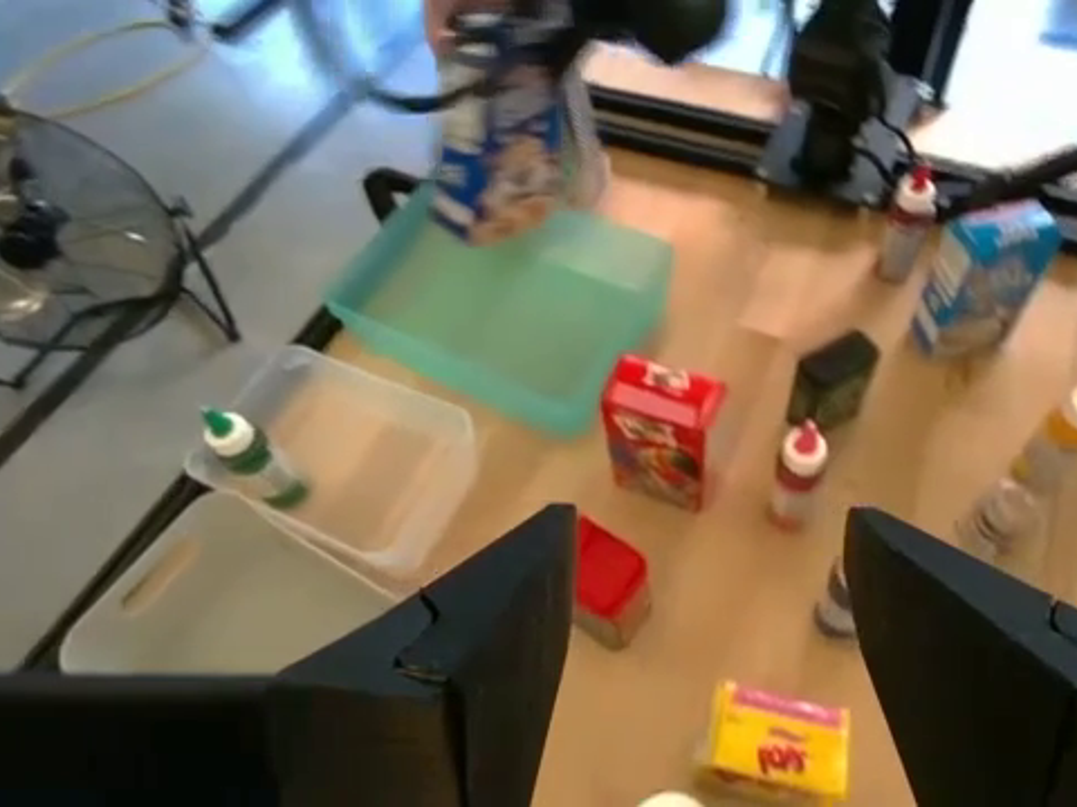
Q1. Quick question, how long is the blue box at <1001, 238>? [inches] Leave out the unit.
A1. 5.3

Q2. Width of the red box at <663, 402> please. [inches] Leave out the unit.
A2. 2.9

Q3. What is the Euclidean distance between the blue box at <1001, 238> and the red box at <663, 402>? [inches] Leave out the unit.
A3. 10.9

